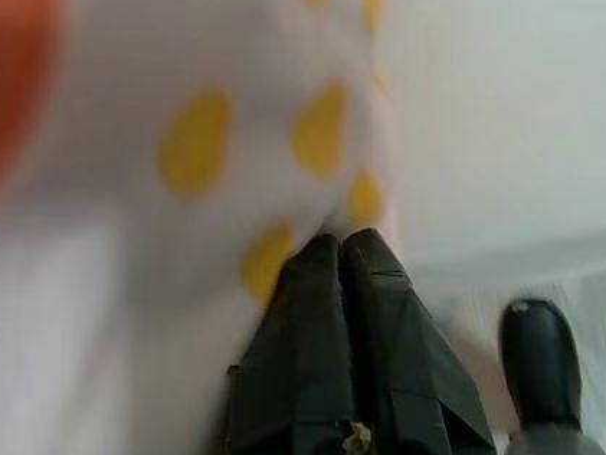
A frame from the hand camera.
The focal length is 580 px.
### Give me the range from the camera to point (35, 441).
6.6 cm

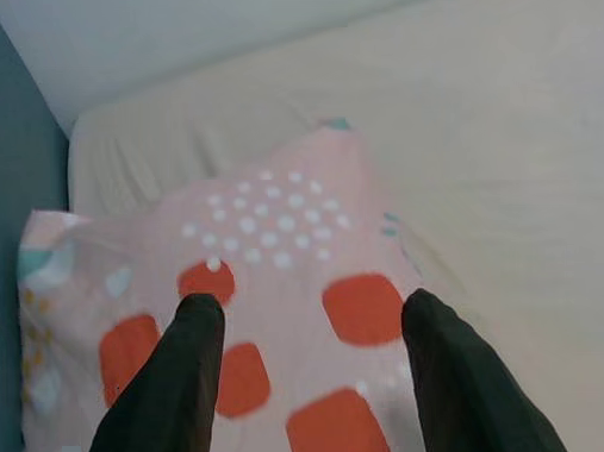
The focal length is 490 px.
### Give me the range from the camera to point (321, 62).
84.9 cm

